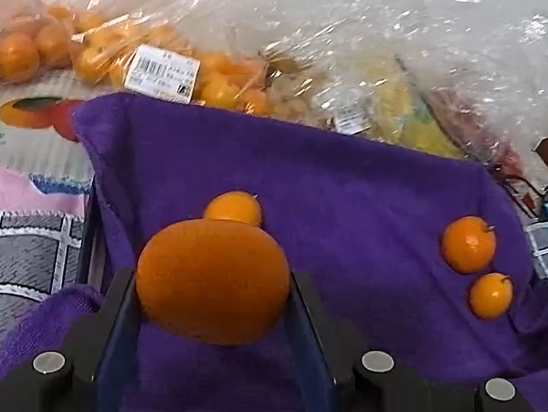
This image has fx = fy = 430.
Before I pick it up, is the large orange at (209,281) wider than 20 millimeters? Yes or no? yes
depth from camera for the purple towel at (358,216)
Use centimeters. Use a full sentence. From the lens, the purple towel at (358,216) is about 29.6 centimeters away.
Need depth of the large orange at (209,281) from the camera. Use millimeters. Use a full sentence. The camera is separated from the large orange at (209,281) by 101 millimeters.
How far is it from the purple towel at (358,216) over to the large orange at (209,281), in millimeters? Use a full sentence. The purple towel at (358,216) and the large orange at (209,281) are 222 millimeters apart.
